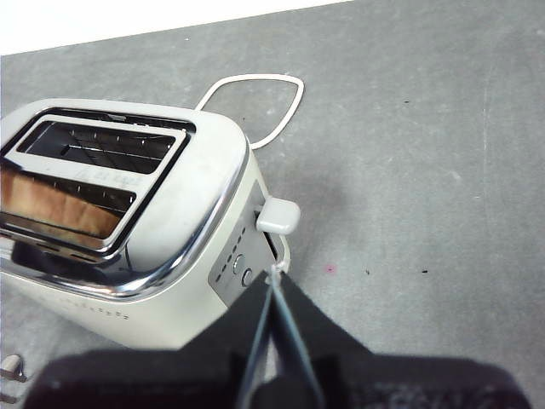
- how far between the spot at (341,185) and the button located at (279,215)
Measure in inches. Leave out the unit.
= 7.3
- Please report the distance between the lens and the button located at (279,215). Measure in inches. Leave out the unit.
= 11.0
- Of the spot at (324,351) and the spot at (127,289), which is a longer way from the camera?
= spot at (127,289)
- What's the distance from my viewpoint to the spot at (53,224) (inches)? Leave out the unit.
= 9.6
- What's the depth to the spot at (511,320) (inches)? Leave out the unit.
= 12.9
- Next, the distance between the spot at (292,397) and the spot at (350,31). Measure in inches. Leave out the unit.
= 25.4
